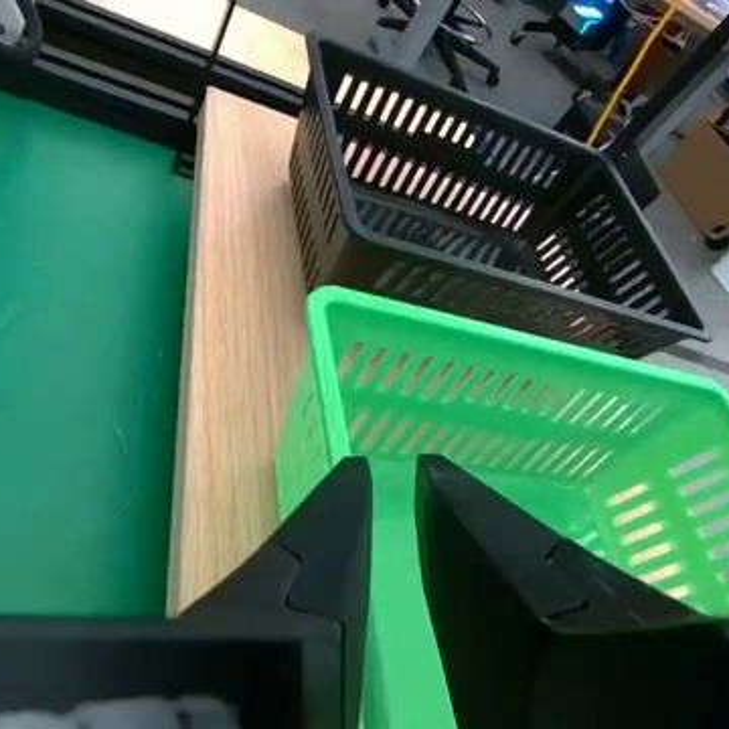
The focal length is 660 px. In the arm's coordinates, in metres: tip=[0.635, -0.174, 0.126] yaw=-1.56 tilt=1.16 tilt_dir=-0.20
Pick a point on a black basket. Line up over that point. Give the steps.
Black basket: pixel (470, 219)
Where the gripper would land: (189, 686)
Offset right in the image: about 0.088 m
Offset up in the image: about 0.205 m
Image right, in the arm's axes = (cos(yaw), sin(yaw)) = (cos(-1.56), sin(-1.56)) = (0.011, -1.000)
Image up, in the arm's axes = (-sin(yaw), cos(yaw)) = (1.000, 0.011)
Move = offset right * image right + offset up * image up = 0.088 * (0.011, -1.000) + 0.205 * (1.000, 0.011) = (0.206, -0.086) m
New position = tip + move = (0.635, -0.174) + (0.206, -0.086) = (0.841, -0.260) m
Length of the move = sqrt(0.206^2 + (-0.086)^2) = 0.223 m
Lined up to begin with (within 0.02 m)? 0.223 >= 0.02, so no
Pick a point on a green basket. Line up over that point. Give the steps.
Green basket: pixel (610, 438)
Where the gripper would land: (189, 686)
Offset right in the image: about 0.112 m
Offset up in the image: about 0.073 m
Image right, in the arm's axes = (cos(yaw), sin(yaw)) = (cos(-1.56), sin(-1.56)) = (0.011, -1.000)
Image up, in the arm's axes = (-sin(yaw), cos(yaw)) = (1.000, 0.011)
Move = offset right * image right + offset up * image up = 0.112 * (0.011, -1.000) + 0.073 * (1.000, 0.011) = (0.074, -0.111) m
New position = tip + move = (0.635, -0.174) + (0.074, -0.111) = (0.709, -0.285) m
Length of the move = sqrt(0.074^2 + (-0.111)^2) = 0.133 m
Lined up to begin with (within 0.02 m)? 0.133 >= 0.02, so no
